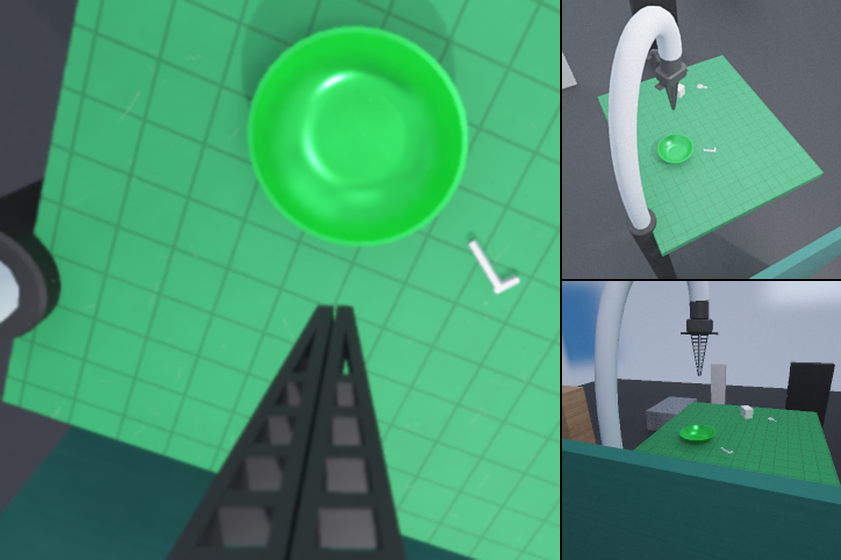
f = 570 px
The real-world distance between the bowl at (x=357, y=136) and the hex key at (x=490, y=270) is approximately 126 millimetres.
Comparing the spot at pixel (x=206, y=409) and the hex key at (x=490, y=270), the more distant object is the spot at pixel (x=206, y=409).
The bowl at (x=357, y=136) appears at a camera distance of 344 millimetres.
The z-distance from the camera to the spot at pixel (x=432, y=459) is 445 millimetres.
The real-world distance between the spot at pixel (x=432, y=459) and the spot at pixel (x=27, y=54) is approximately 1274 millimetres.
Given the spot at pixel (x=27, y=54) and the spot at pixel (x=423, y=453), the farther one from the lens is the spot at pixel (x=27, y=54).
